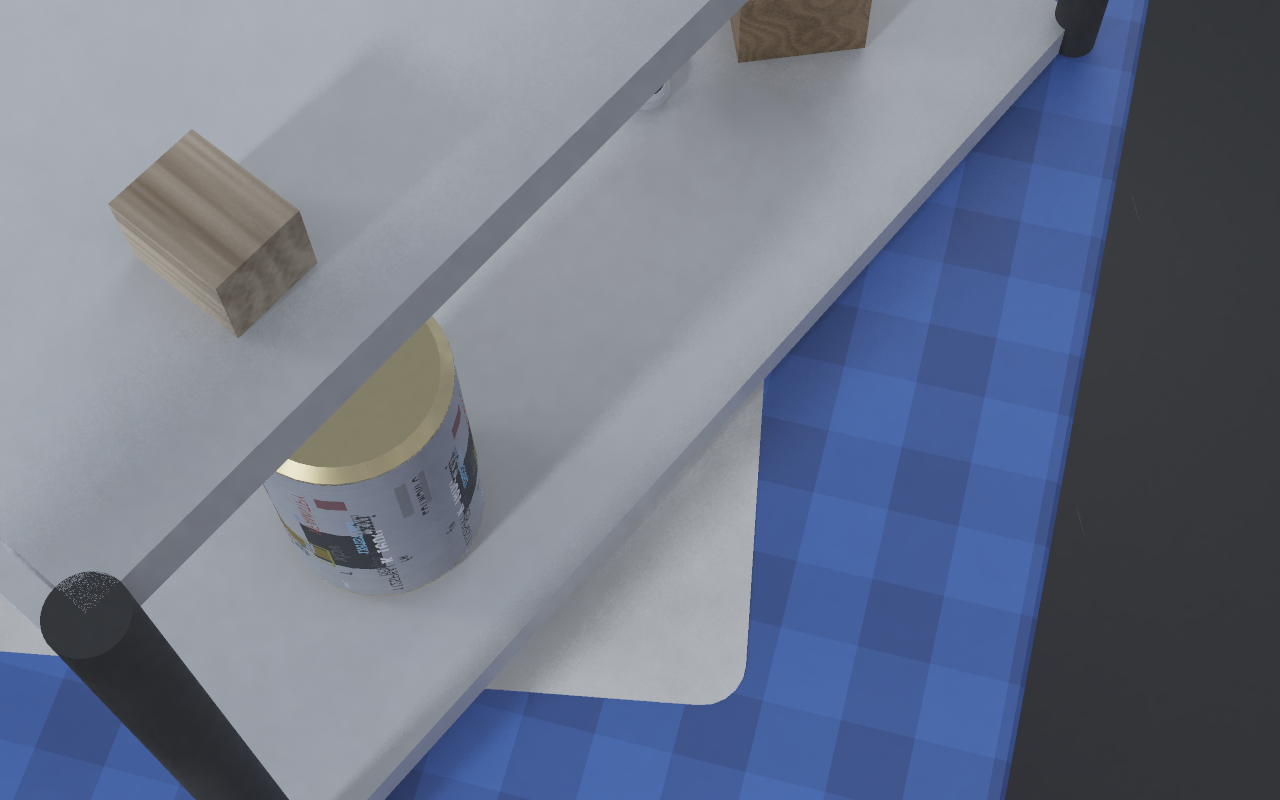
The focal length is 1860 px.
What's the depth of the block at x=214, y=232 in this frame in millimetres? Approximately 420 mm.
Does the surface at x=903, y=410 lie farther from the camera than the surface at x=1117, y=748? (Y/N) N.
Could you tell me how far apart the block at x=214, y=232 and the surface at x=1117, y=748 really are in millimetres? Approximately 1204 mm.
